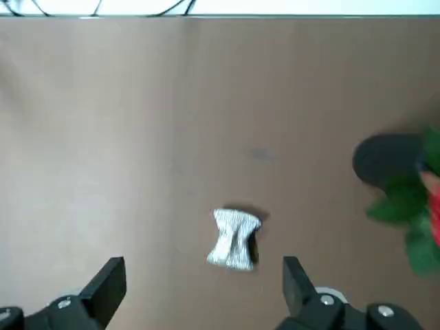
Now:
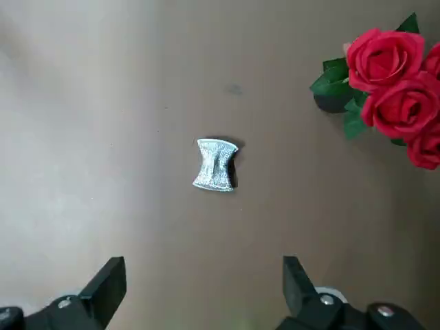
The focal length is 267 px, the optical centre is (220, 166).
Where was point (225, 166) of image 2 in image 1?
[244, 241]
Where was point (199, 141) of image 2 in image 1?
[215, 211]
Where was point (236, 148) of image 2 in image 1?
[258, 221]
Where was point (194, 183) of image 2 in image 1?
[209, 257]
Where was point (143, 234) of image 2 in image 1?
[148, 308]
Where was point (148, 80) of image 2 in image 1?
[160, 138]
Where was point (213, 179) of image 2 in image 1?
[230, 254]
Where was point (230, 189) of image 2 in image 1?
[250, 266]
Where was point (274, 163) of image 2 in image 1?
[303, 239]
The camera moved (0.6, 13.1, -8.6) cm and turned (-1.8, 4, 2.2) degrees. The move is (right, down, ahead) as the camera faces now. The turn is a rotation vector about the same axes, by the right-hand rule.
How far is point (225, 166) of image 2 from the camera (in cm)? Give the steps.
Same point in image 1: (244, 241)
Lens distortion: small
Without the rotation = (244, 241) rotated by (1.8, -4, -2.2) degrees = (228, 231)
Disparity in y = 231 - 166 = 65 px
Pixels from centre = 231 - 166 = 65 px
Depth = (focal length * move down - pixels from centre * move ahead) / disparity = (267 * 13.1 - 65 * (-8.6)) / 65 = (3497.7 - (-559)) / 65 = 4056.7 / 65 = 62.4 cm
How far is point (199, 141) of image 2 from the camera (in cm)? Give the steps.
Same point in image 1: (215, 211)
Lens distortion: small
Without the rotation = (215, 211) rotated by (1.8, -4, -2.2) degrees = (198, 203)
Disparity in y = 203 - 141 = 62 px
Pixels from centre = 203 - 166 = 37 px
Depth = (focal length * move down - pixels from centre * move ahead) / disparity = (267 * 13.1 - 37 * (-8.6)) / 62 = (3497.7 - (-318.2)) / 62 = 3815.9 / 62 = 61.5 cm
